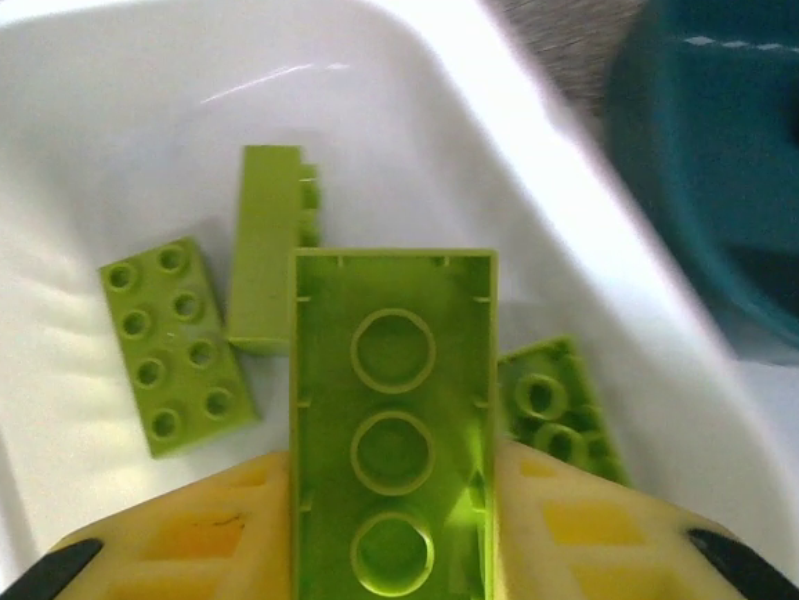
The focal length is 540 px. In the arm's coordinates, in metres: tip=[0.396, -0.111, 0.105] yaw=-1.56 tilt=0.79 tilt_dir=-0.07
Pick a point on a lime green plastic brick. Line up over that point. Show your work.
Lime green plastic brick: at (394, 361)
Going straight down, the gripper lands at: (392, 475)
Error right in the image ≈ -0.001 m
Error up in the image ≈ 0.018 m
Image right, in the arm's axes = (cos(yaw), sin(yaw)) = (cos(-1.56), sin(-1.56)) = (0.011, -1.000)
Image up, in the arm's axes = (-sin(yaw), cos(yaw)) = (1.000, 0.011)
Move = error right × image right + error up × image up = -0.001 × (0.011, -1.000) + 0.018 × (1.000, 0.011) = (0.018, 0.001) m
Target = tip + move = (0.396, -0.111) + (0.018, 0.001) = (0.414, -0.110) m
Length of the move = √(0.018² + 0.001²) = 0.018 m
Already lined up (within 0.02 m)? 0.018 < 0.02, so yes
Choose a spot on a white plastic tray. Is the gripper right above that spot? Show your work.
White plastic tray: at (105, 90)
Going straight down, the gripper lands at: (392, 475)
Error right in the image ≈ -0.091 m
Error up in the image ≈ 0.123 m
Image right, in the arm's axes = (cos(yaw), sin(yaw)) = (cos(-1.56), sin(-1.56)) = (0.011, -1.000)
Image up, in the arm's axes = (-sin(yaw), cos(yaw)) = (1.000, 0.011)
Move = error right × image right + error up × image up = -0.091 × (0.011, -1.000) + 0.123 × (1.000, 0.011) = (0.122, 0.092) m
Target = tip + move = (0.396, -0.111) + (0.122, 0.092) = (0.518, -0.019) m
Length of the move = √(0.122² + 0.092²) = 0.153 m
Lined up (within 0.02 m)? 0.153 ≥ 0.02, so no
